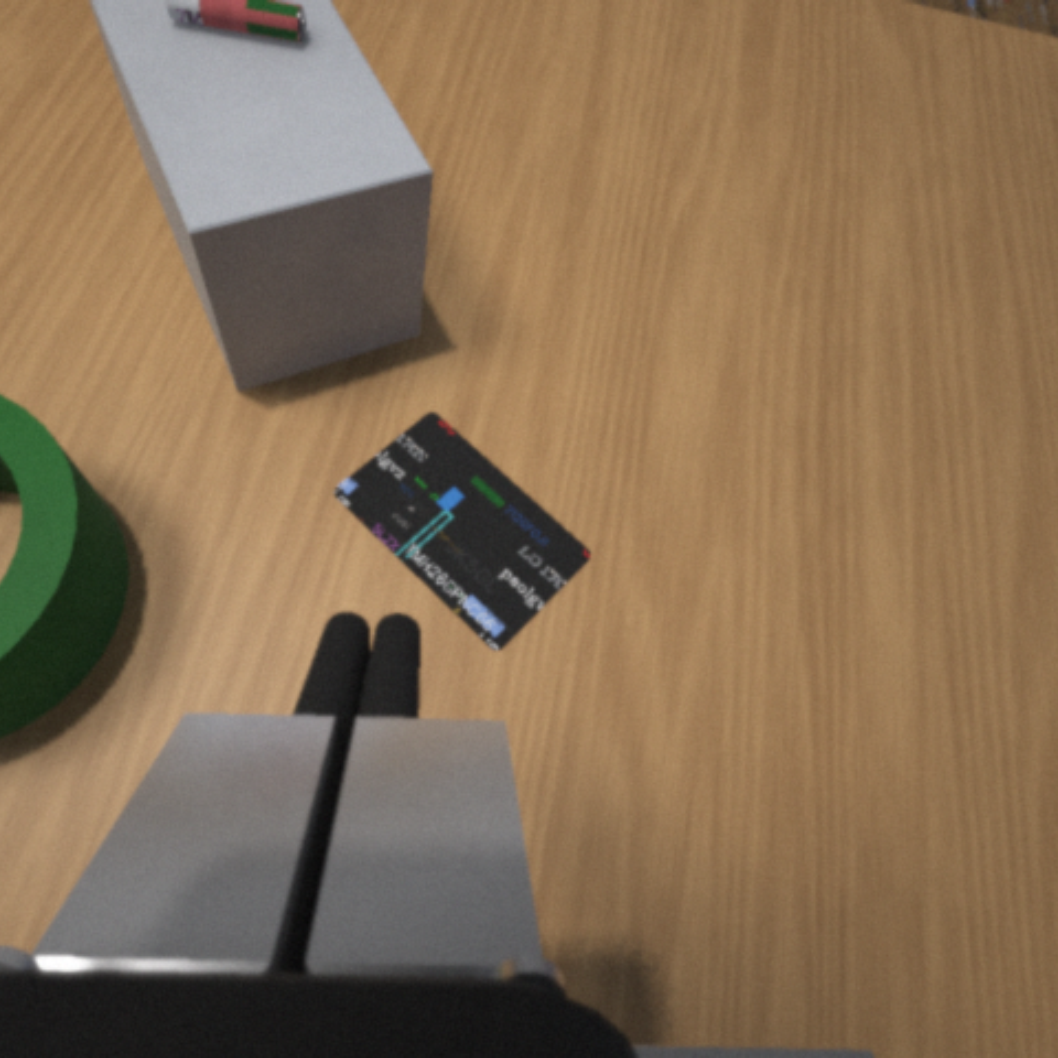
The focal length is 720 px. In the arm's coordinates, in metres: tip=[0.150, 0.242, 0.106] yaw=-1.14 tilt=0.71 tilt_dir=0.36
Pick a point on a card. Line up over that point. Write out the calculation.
Card: at (463, 530)
Going straight down, the gripper lands at: (374, 748)
Error right in the picture: about 0.029 m
Error up in the picture: about 0.079 m
Picture right, in the arm's axes = (cos(yaw), sin(yaw)) = (cos(-1.14), sin(-1.14)) = (0.418, -0.909)
Picture up, in the arm's axes = (-sin(yaw), cos(yaw)) = (0.909, 0.418)
Move = error right * picture right + error up * picture up = 0.029 * (0.418, -0.909) + 0.079 * (0.909, 0.418) = (0.084, 0.007) m
Target = tip + move = (0.150, 0.242) + (0.084, 0.007) = (0.234, 0.249) m
Distance to move = sqrt(0.084^2 + 0.007^2) = 0.084 m
Already lined up (within 0.02 m)? 0.084 >= 0.02, so no
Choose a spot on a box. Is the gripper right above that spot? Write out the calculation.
Box: at (278, 184)
Going straight down, the gripper lands at: (374, 748)
Error right in the picture: about -0.039 m
Error up in the picture: about 0.155 m
Picture right, in the arm's axes = (cos(yaw), sin(yaw)) = (cos(-1.14), sin(-1.14)) = (0.418, -0.909)
Picture up, in the arm's axes = (-sin(yaw), cos(yaw)) = (0.909, 0.418)
Move = error right * picture right + error up * picture up = -0.039 * (0.418, -0.909) + 0.155 * (0.909, 0.418) = (0.125, 0.100) m
Target = tip + move = (0.150, 0.242) + (0.125, 0.100) = (0.275, 0.342) m
Distance to move = sqrt(0.125^2 + 0.100^2) = 0.160 m
Lined up (within 0.02 m)? 0.160 >= 0.02, so no
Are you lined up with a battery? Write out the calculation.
Battery: at (243, 16)
Going straight down, the gripper lands at: (374, 748)
Error right in the picture: about -0.056 m
Error up in the picture: about 0.220 m
Picture right, in the arm's axes = (cos(yaw), sin(yaw)) = (cos(-1.14), sin(-1.14)) = (0.418, -0.909)
Picture up, in the arm's axes = (-sin(yaw), cos(yaw)) = (0.909, 0.418)
Move = error right * picture right + error up * picture up = -0.056 * (0.418, -0.909) + 0.220 * (0.909, 0.418) = (0.177, 0.143) m
Target = tip + move = (0.150, 0.242) + (0.177, 0.143) = (0.327, 0.385) m
Distance to move = sqrt(0.177^2 + 0.143^2) = 0.228 m
Lined up (within 0.02 m)? 0.228 >= 0.02, so no
